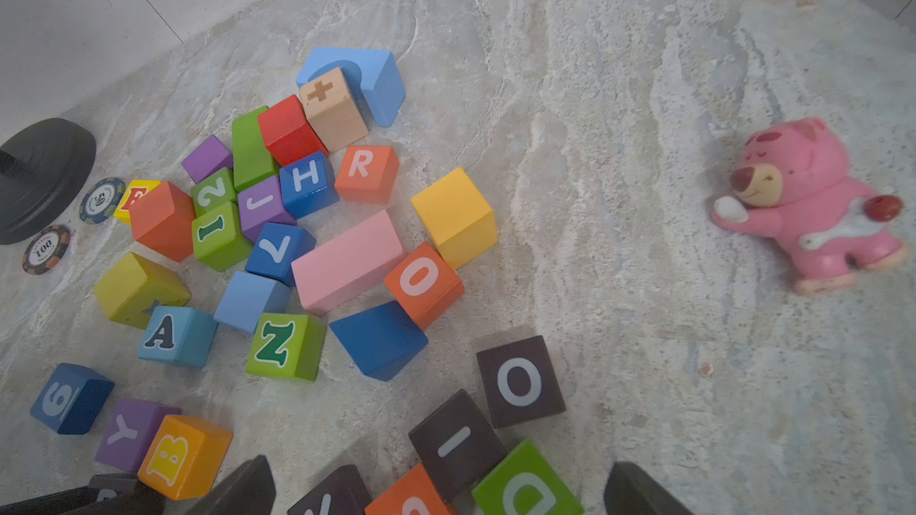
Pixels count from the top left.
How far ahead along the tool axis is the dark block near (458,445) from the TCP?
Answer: 38 millimeters
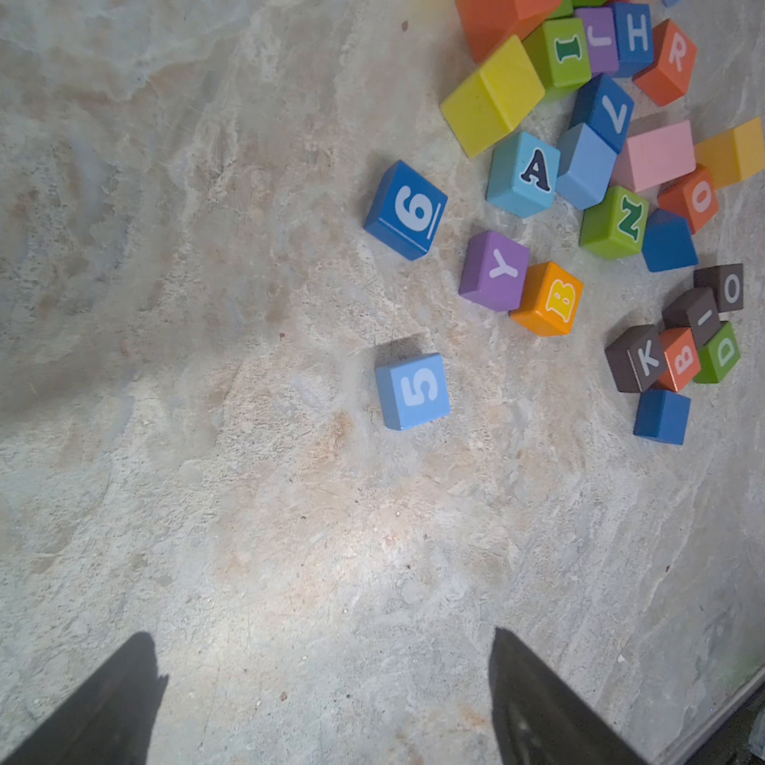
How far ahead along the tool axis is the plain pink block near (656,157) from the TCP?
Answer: 224 millimeters
